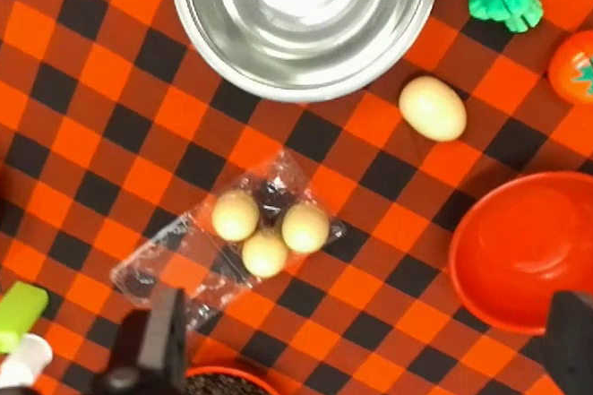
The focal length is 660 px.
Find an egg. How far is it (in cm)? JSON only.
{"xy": [433, 109], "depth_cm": 55.1}
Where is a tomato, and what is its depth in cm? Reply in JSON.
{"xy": [589, 69], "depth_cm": 52.1}
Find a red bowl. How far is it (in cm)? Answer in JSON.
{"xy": [546, 248], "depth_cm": 63.4}
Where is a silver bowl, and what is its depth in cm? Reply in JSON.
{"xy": [306, 14], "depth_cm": 55.2}
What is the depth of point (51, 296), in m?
0.755
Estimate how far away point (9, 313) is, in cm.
69.5
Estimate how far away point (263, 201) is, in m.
0.656
